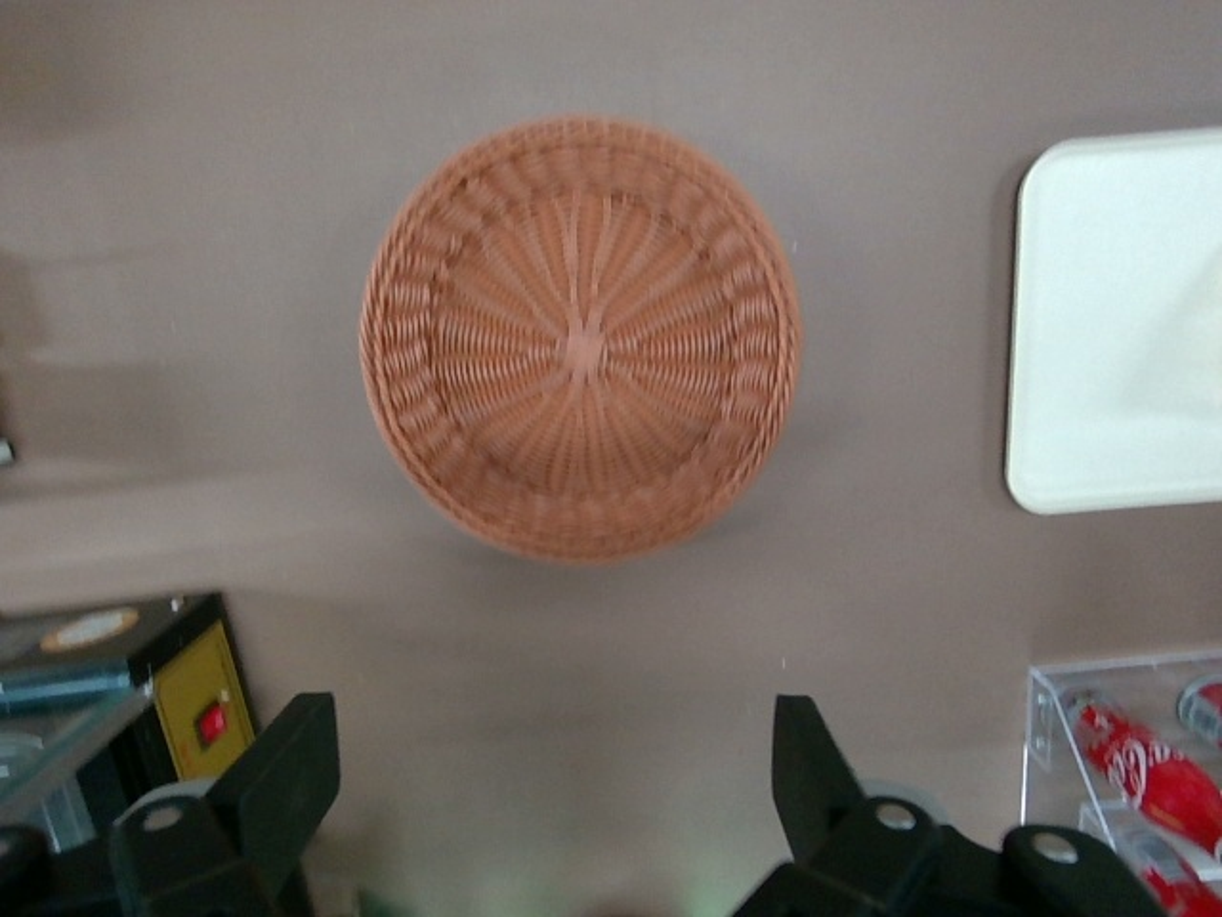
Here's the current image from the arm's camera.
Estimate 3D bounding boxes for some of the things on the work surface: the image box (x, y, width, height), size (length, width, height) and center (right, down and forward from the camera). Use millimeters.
1. round wicker basket: [361, 117, 439, 445], [286, 283, 53], [-19, -76, 521] mm

